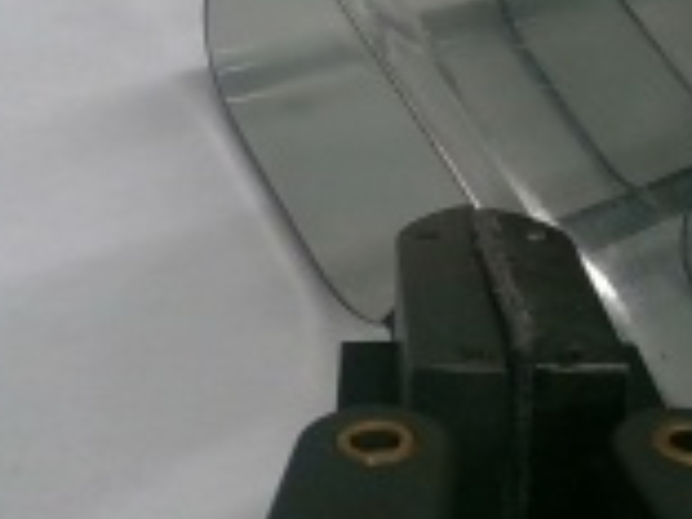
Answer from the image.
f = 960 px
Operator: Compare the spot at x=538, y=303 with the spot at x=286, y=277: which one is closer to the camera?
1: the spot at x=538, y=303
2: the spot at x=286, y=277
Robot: 1
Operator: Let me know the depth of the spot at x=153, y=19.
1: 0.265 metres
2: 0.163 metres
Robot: 2
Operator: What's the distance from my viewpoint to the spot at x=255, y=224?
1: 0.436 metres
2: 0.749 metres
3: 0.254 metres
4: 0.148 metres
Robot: 4
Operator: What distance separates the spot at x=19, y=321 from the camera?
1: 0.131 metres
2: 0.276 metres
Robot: 1
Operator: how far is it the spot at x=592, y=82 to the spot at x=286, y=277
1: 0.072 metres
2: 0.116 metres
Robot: 1
